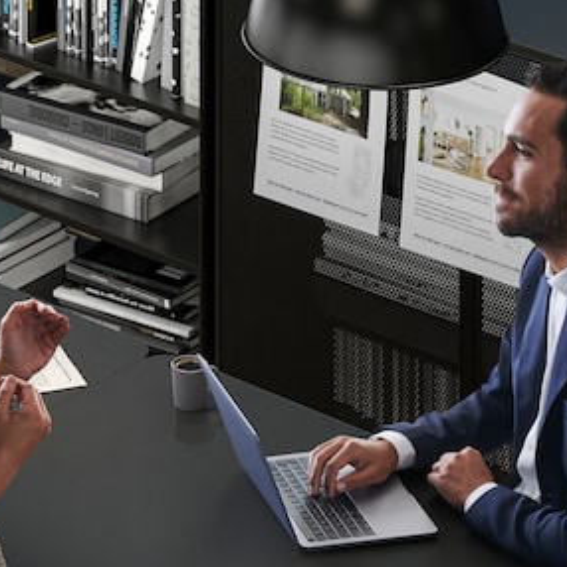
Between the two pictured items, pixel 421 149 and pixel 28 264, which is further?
pixel 28 264

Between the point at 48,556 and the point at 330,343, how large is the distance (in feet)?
6.84

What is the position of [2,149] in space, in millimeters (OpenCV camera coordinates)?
(-630, -301, 8861)

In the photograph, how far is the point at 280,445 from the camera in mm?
6527

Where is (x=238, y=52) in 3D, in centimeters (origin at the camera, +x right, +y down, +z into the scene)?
(-9, -46, 791)

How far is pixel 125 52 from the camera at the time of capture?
8391 millimetres

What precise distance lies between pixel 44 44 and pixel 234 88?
78cm

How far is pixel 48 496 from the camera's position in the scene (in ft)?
20.7

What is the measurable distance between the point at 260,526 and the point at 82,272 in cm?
279

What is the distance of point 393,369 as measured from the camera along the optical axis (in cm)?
788

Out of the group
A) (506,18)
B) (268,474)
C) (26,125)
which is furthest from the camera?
(26,125)

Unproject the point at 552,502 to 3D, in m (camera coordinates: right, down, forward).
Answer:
(0.42, 0.34, 6.19)

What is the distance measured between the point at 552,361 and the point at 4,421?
0.88 meters

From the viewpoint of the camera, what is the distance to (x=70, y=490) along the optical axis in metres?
6.32

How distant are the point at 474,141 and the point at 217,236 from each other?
3.43 feet

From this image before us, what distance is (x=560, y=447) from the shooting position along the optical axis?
6103 mm

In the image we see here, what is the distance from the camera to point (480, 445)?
21.0 feet

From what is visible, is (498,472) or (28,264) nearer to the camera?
(498,472)

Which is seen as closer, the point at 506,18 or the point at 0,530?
the point at 0,530

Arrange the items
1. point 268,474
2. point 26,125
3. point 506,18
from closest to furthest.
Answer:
point 268,474, point 506,18, point 26,125

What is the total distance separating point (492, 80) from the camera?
7.20m

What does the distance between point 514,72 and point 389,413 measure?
105 cm

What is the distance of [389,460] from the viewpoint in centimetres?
628
